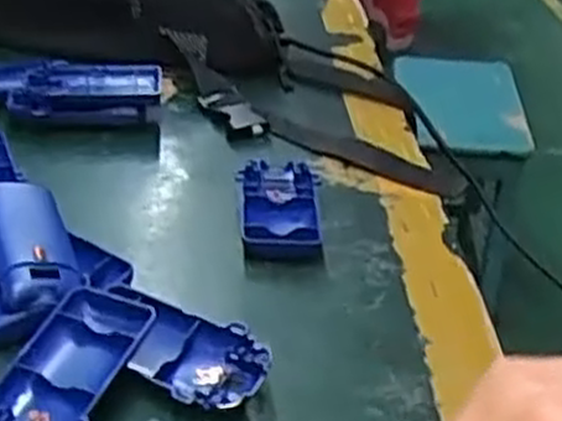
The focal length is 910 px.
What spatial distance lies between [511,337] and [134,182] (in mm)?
1370

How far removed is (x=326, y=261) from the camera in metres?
0.512

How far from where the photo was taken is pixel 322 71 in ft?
2.486

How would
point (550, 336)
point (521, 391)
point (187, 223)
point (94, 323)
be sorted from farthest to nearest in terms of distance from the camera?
point (550, 336) → point (187, 223) → point (94, 323) → point (521, 391)

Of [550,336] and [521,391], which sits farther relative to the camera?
[550,336]

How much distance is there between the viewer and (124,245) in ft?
1.671

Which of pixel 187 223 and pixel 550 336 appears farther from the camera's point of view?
pixel 550 336

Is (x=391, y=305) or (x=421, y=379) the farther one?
(x=391, y=305)

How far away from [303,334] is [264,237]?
0.077 metres

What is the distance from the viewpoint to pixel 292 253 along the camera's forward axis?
50.9cm

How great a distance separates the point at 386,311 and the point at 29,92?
1.039 ft

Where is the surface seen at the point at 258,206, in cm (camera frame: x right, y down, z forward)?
(-1.4, -0.2, 54.8)

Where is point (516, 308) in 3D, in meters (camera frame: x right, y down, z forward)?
(0.453, 0.191, 1.786)

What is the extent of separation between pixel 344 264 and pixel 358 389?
11.1 centimetres

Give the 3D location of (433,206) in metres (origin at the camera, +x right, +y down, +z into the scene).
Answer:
(0.094, -0.002, 0.577)

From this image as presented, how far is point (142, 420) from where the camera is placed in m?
0.382

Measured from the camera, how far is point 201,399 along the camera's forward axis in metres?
0.391

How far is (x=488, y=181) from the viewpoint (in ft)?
5.283

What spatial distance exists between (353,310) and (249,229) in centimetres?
7.7

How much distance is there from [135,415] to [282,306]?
11.8cm

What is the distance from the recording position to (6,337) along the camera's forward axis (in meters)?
0.418

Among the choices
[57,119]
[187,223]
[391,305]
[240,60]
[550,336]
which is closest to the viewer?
[391,305]

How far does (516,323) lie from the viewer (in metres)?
1.795
